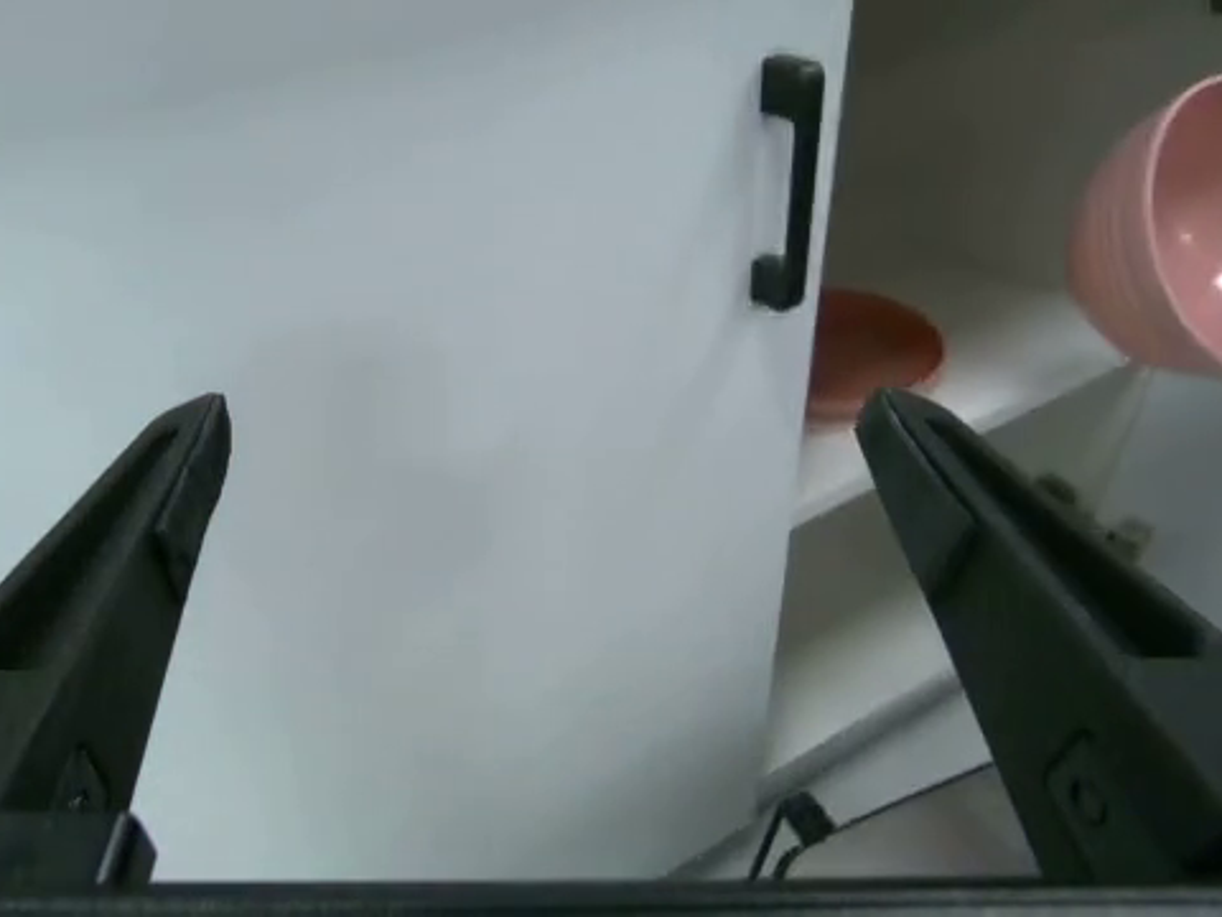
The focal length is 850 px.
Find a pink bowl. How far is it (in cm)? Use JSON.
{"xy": [1187, 253], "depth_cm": 48.0}
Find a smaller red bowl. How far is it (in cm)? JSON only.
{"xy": [882, 347], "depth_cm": 61.2}
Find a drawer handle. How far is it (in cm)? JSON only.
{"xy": [790, 75], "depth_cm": 30.8}
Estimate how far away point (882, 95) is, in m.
0.757
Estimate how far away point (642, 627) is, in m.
0.453
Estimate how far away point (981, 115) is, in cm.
68.5
